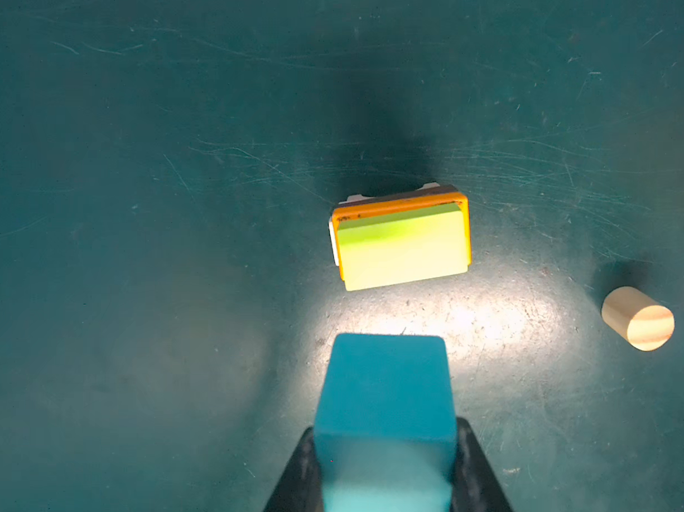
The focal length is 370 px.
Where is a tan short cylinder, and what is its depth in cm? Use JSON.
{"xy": [634, 315], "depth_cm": 24.2}
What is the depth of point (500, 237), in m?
0.26
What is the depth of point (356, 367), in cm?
9.3
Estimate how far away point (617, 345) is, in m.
0.28
